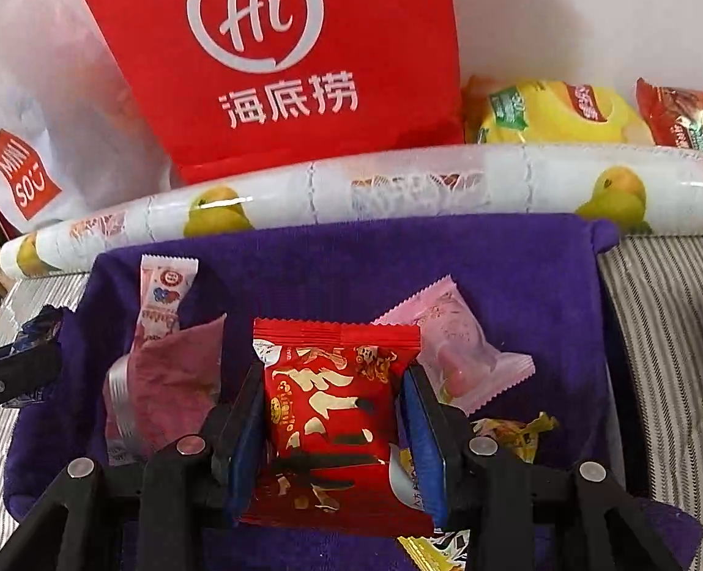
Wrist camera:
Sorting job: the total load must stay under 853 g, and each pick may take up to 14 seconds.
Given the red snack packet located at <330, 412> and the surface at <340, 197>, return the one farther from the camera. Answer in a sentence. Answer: The surface at <340, 197>, it's more distant.
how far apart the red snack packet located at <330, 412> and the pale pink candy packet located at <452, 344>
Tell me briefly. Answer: Approximately 3.3 inches.
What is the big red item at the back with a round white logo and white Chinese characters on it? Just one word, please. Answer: Bag
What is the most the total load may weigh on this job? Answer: The total load must stay under 853 g.
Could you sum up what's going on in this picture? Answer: A black gripper holds a shiny wrapped snack above a purple cloth with other wrapped snacks lying on it.
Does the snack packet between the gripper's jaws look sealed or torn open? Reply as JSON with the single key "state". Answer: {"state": "sealed"}
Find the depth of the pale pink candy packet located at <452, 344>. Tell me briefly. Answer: 6.3 inches, roughly.
